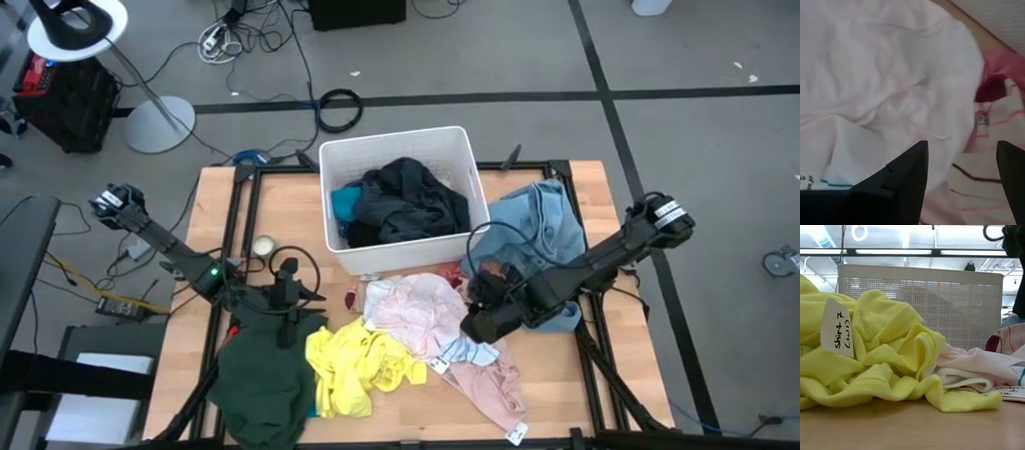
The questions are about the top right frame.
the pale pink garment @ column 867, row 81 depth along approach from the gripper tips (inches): 3.5
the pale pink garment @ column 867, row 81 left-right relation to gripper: left
